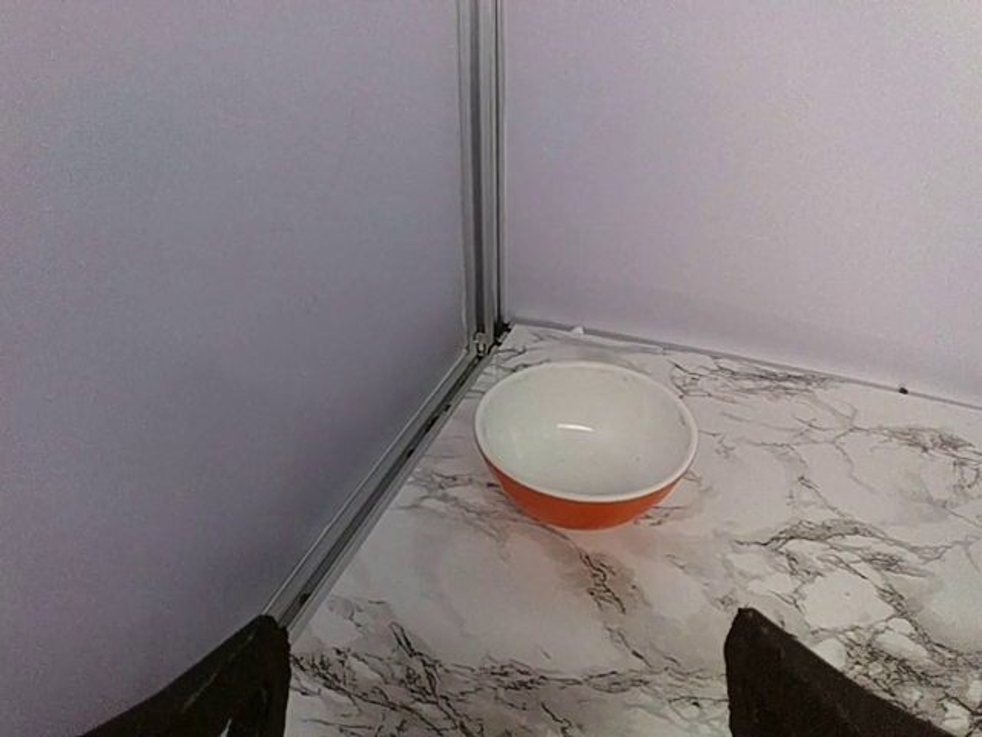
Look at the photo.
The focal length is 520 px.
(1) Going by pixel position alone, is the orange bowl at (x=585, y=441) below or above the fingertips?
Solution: above
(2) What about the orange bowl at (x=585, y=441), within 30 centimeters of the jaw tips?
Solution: yes
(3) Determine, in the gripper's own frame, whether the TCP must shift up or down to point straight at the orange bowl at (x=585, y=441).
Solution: down
